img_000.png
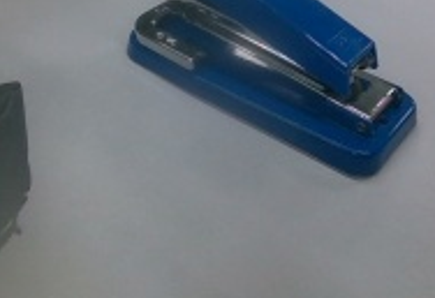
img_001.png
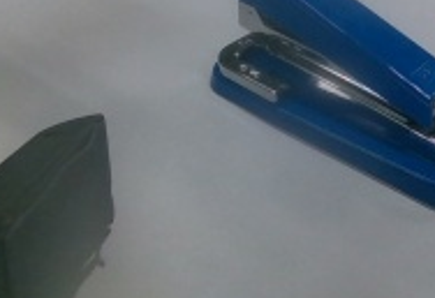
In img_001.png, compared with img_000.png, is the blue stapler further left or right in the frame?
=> Right.
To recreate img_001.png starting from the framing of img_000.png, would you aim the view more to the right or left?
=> Left.
